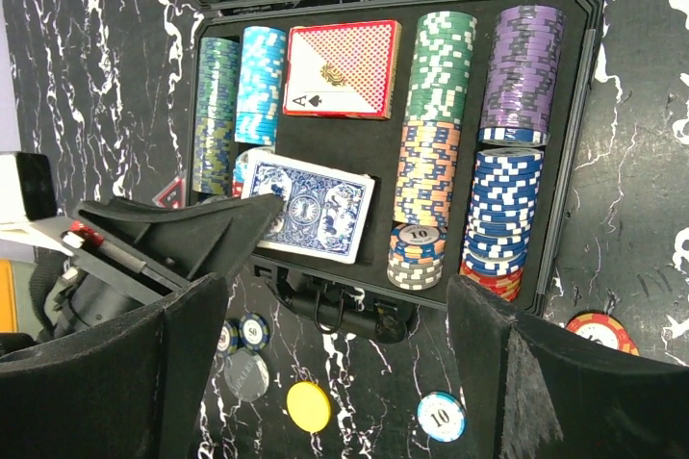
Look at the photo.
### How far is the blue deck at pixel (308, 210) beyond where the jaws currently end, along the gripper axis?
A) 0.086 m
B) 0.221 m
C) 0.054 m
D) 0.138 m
D

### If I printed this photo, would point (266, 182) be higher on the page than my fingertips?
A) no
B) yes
B

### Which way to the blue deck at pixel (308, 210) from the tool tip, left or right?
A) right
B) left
B

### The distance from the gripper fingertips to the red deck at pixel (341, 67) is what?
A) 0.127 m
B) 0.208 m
B

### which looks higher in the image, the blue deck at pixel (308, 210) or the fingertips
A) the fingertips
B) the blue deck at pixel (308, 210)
B

